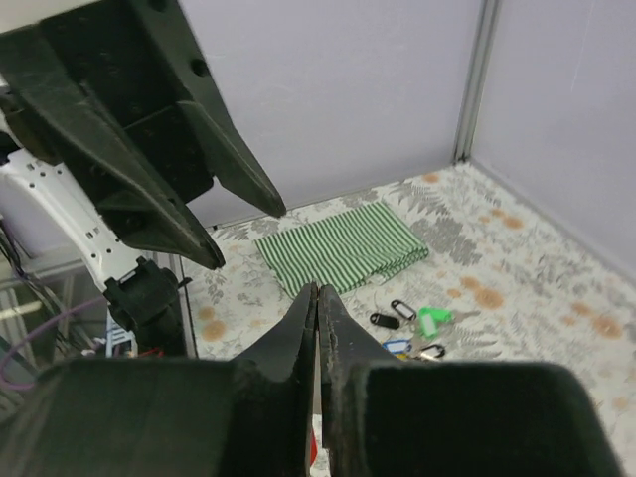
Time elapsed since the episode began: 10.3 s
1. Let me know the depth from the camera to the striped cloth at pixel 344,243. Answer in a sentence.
That's 74.1 centimeters.
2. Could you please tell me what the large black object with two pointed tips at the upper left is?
A robot gripper
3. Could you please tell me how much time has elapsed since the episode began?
10.3 seconds have elapsed since the episode began.
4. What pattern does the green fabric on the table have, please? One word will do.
Striped
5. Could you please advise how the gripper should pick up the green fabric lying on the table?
Pinch it gently by an edge or a fold and lift it slowly.
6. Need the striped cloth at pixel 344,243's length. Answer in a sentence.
It's 27.1 centimeters long.
